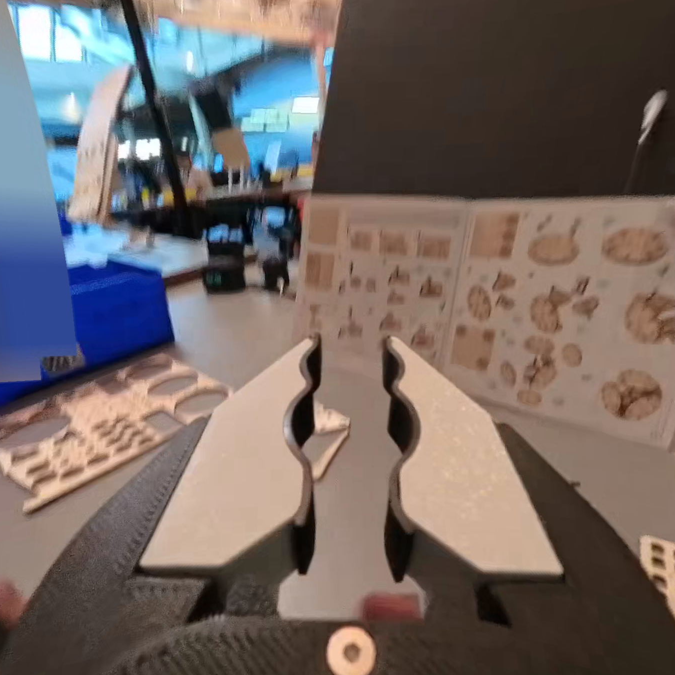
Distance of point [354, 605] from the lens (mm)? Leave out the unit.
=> 194
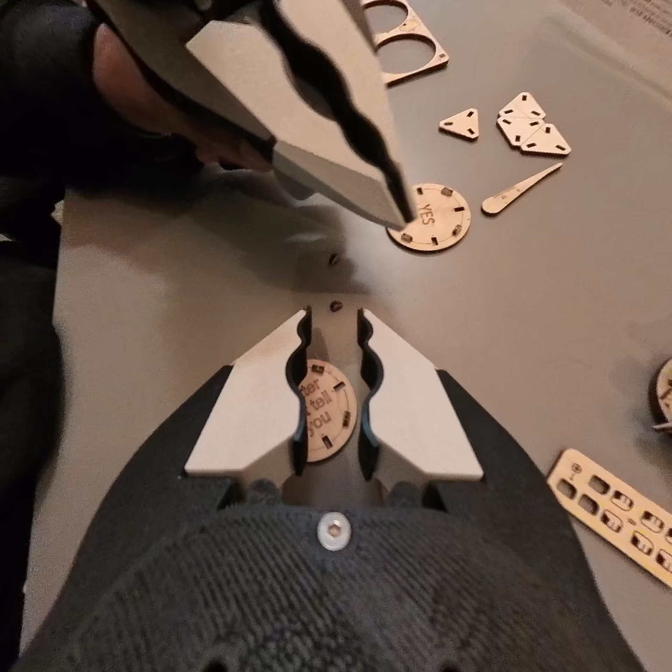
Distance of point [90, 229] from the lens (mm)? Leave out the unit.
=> 220
